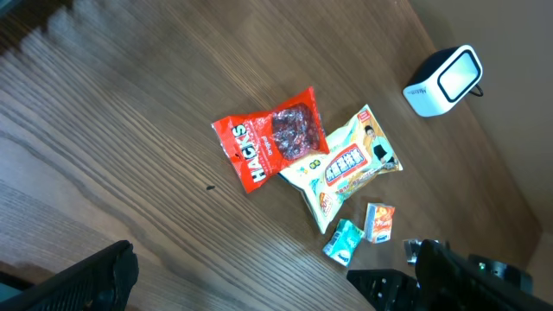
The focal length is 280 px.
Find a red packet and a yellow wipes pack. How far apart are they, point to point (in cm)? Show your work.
Red packet: at (268, 138), depth ≈ 41.0 cm
Yellow wipes pack: at (329, 175), depth ≈ 47.1 cm
Difference across the image ≈ 11.7 cm
Depth difference = 47.1 - 41.0 = 6.1 cm
Straight-line distance = √(difference across the image² + depth difference²) = √(11.7² + 6.1²) = 13.2 cm
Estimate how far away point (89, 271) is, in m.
0.073
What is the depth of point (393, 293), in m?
0.398
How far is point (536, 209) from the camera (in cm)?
85.2
